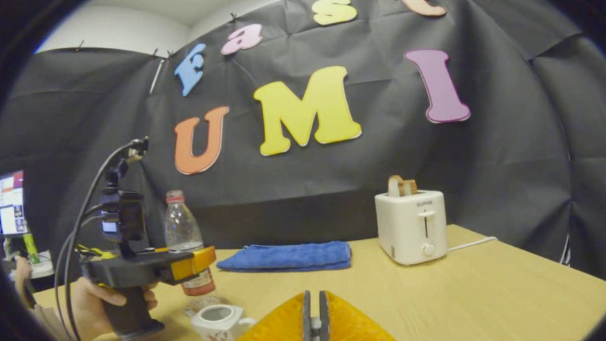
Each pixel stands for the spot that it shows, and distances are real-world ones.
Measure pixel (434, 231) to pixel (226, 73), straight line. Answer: 107.2 cm
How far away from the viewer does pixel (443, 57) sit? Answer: 54.5 cm
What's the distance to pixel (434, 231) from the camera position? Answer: 37.7 cm
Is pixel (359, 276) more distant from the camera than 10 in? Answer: yes
